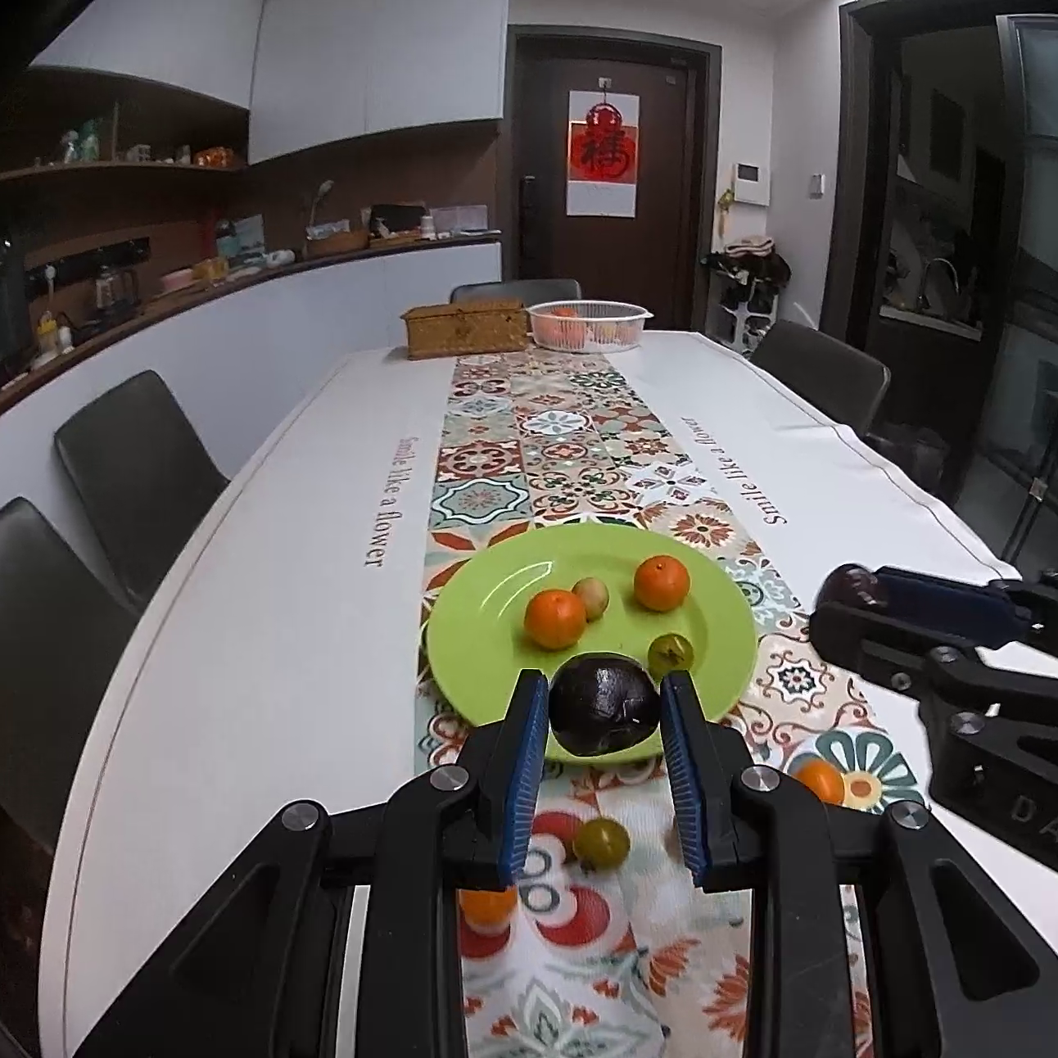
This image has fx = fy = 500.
The orange at (661, 581) measures four centimetres across.
Out of the white basket and the dark purple round fruit at (602, 696), closest to the camera is the dark purple round fruit.
Out of the wicker box and the green plate, closest to the camera is the green plate.
